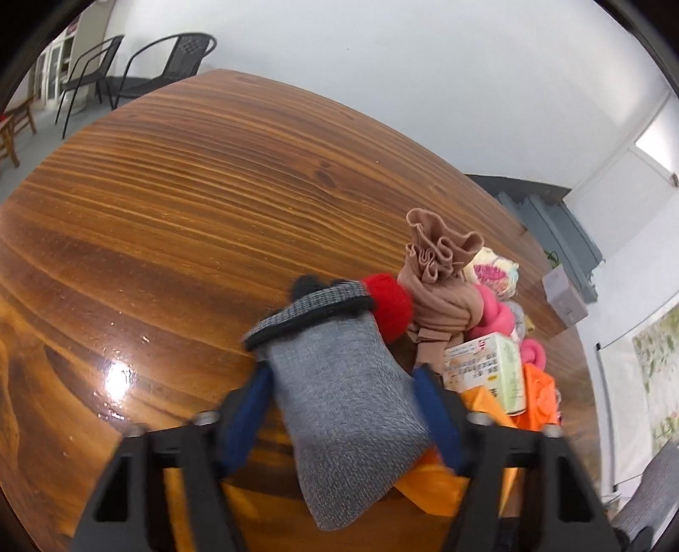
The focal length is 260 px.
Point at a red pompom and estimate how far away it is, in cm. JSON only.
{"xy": [391, 310], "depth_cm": 13.8}
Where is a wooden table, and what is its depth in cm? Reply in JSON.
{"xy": [178, 204], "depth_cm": 15.2}
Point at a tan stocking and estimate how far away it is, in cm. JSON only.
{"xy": [441, 289], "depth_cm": 15.6}
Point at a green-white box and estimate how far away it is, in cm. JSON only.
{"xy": [488, 374], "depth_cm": 12.7}
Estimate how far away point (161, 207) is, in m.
0.144
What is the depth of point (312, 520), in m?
0.094
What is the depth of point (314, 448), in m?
0.092
